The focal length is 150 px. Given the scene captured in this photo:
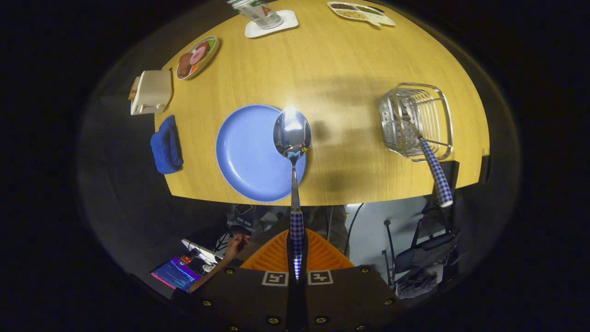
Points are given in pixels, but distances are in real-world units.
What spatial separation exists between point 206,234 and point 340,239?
111.8 centimetres

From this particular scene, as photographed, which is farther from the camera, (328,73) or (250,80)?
(250,80)

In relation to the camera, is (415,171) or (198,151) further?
(198,151)

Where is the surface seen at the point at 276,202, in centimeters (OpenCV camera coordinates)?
(-4.7, 7.7, 32.1)

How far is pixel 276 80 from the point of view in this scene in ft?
0.800

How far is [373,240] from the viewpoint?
108.8 centimetres

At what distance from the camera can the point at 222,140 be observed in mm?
292

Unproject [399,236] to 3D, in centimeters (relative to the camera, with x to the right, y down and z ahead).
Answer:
(89.1, 65.1, 99.6)

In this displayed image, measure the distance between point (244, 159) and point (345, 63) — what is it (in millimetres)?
305

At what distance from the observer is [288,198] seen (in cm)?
30.7

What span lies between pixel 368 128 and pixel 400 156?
80mm

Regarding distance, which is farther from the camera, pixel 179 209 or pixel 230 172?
pixel 179 209

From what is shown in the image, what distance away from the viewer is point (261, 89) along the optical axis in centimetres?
25.9

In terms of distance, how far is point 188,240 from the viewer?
0.775 meters

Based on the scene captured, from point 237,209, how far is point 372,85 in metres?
1.009

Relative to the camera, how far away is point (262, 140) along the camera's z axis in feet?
0.941

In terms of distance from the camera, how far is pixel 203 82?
293mm
